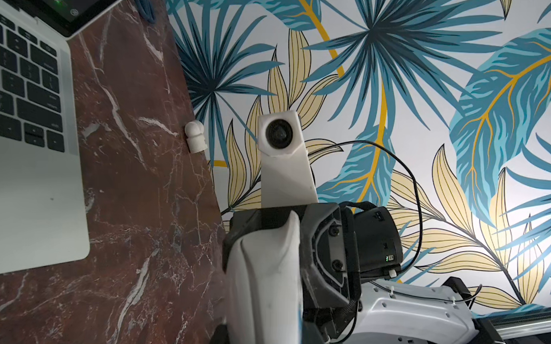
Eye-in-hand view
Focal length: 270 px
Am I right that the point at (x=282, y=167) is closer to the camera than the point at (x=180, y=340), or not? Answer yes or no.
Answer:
yes
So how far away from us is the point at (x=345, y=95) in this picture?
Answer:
The distance between the lens and the point at (x=345, y=95) is 27.0 inches.
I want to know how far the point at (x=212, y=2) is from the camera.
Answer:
The camera sees the point at (x=212, y=2) at a depth of 27.0 inches.
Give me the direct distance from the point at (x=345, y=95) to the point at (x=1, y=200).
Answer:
Measured point to point, the point at (x=345, y=95) and the point at (x=1, y=200) are 25.7 inches apart.
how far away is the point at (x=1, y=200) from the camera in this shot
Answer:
Seen from the camera, the point at (x=1, y=200) lies at a depth of 7.2 inches.
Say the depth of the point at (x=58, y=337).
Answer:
The distance from the camera to the point at (x=58, y=337) is 8.2 inches.
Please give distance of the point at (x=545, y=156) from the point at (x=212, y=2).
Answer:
The vector from the point at (x=545, y=156) to the point at (x=212, y=2) has a length of 34.8 inches.
